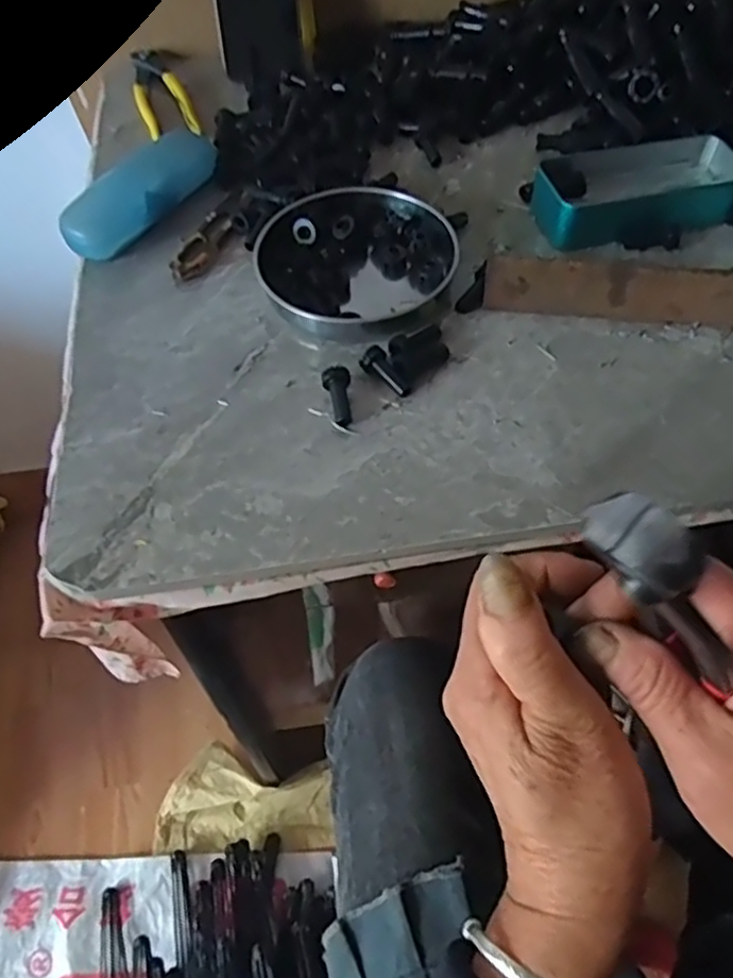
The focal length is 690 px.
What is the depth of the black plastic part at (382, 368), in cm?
43.7
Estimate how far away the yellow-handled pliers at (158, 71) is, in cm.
65.1
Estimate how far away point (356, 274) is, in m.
0.48
